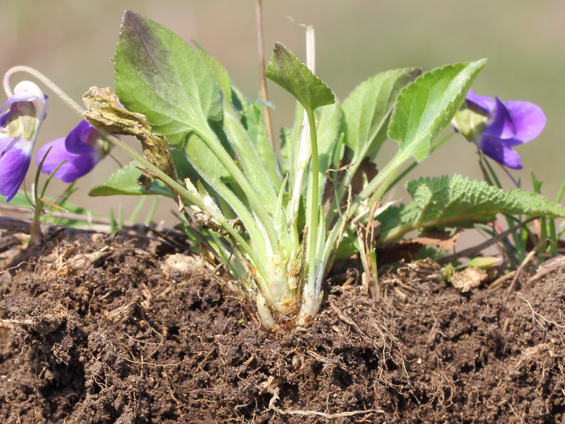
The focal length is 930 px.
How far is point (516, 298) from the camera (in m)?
0.17
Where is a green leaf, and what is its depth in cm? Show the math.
Pixel: (459, 205)
Edge pixels: (377, 216), (563, 207)
Apparent span = sqrt((563 - 377)^2 + (216 - 207)^2) = 186 px
True span ≈ 3.4 cm
Distance from the camera = focal length * true span / apparent span = 930 * 3.4 / 186 = 17.0 cm
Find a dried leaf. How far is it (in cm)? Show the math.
Pixel: (127, 125)
Edge pixels: (86, 93), (175, 171)
Apparent span = sqrt((175 - 86)^2 + (171 - 93)^2) = 118 px
True span ≈ 2.0 cm
Distance from the camera = focal length * true span / apparent span = 930 * 2.0 / 118 = 15.8 cm
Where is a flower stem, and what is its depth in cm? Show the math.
Pixel: (103, 132)
Edge pixels: (13, 68), (202, 205)
Apparent span = sqrt((202 - 13)^2 + (205 - 68)^2) = 233 px
True span ≈ 4.0 cm
Distance from the camera = focal length * true span / apparent span = 930 * 4.0 / 233 = 16.0 cm
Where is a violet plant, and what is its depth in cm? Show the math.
Pixel: (298, 177)
Edge pixels: (8, 84), (564, 213)
Apparent span = sqrt((564 - 8)^2 + (213 - 84)^2) = 571 px
True span ≈ 10.2 cm
Distance from the camera = focal length * true span / apparent span = 930 * 10.2 / 571 = 16.6 cm
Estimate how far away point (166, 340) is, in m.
0.16
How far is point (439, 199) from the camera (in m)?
0.17
